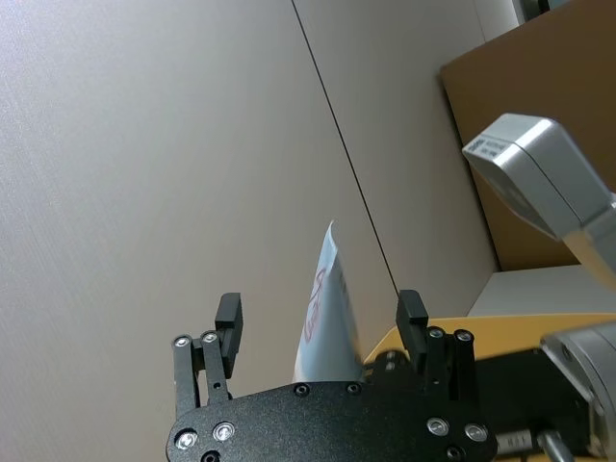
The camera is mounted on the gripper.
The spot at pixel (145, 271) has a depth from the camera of 331 mm.
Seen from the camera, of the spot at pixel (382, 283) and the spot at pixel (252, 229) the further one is the spot at pixel (382, 283).
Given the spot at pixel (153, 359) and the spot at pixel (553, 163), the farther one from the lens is the spot at pixel (153, 359).
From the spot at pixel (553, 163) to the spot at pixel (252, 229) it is 329 mm.
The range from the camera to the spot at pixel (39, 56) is 295 mm.
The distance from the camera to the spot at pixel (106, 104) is 327 mm.
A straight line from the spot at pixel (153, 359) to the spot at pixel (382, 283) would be 366 mm long.
